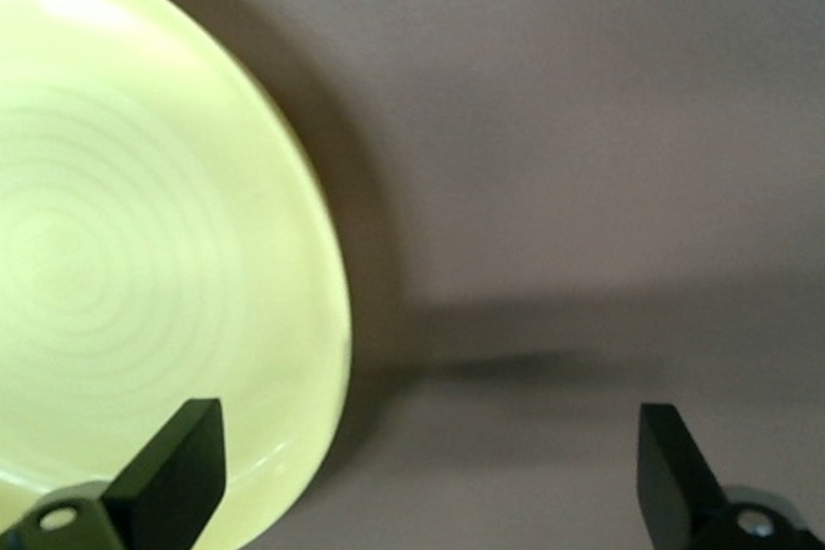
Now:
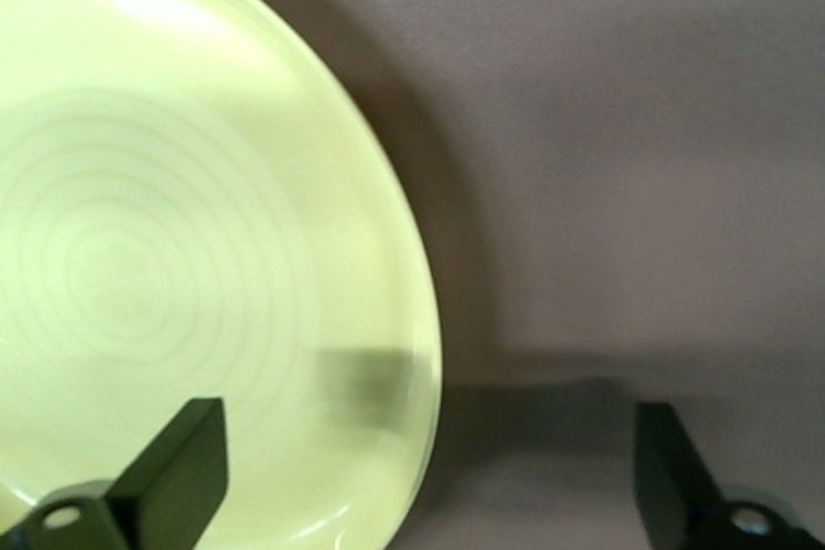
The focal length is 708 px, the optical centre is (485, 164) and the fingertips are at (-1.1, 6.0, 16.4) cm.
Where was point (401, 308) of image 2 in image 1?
[315, 273]
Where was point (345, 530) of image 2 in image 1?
[283, 463]
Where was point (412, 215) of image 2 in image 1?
[326, 195]
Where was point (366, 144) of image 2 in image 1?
[273, 124]
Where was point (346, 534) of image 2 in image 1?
[285, 467]
